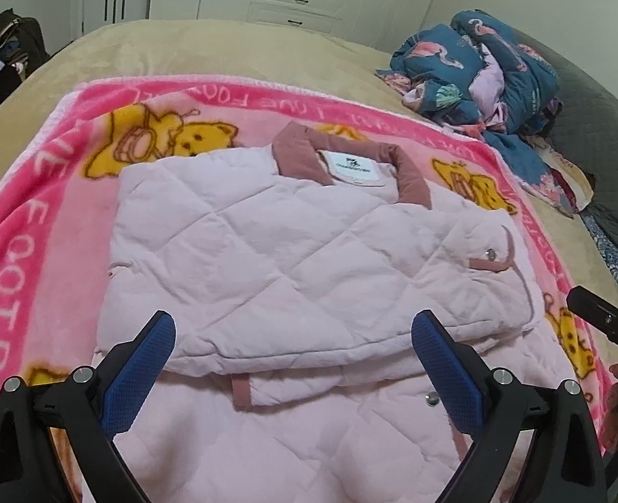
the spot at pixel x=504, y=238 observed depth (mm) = 305
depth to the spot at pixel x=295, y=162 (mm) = 331
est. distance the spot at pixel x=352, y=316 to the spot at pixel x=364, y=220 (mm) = 95
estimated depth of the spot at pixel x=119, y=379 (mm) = 65
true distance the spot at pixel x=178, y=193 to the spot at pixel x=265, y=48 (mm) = 871
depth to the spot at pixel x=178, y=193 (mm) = 219
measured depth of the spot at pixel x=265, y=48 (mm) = 810
